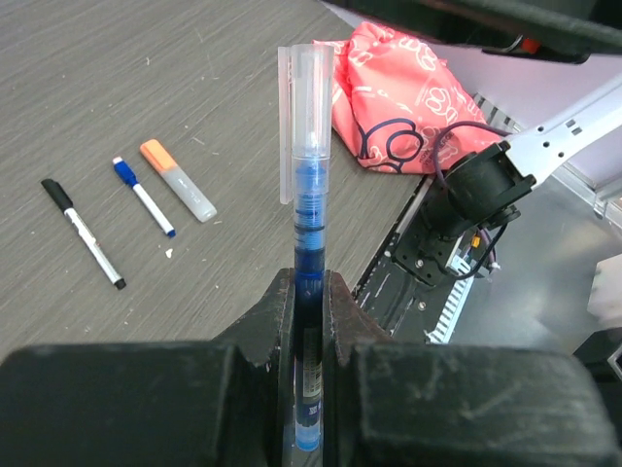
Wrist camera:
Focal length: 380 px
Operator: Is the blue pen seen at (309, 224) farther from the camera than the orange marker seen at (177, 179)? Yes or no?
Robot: no
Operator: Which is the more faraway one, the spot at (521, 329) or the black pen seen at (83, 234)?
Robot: the spot at (521, 329)
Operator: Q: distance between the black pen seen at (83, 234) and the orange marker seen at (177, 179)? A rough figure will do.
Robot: 0.11 metres
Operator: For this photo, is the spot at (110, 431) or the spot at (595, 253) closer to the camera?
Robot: the spot at (110, 431)
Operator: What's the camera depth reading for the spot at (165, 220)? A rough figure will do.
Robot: 0.42 metres
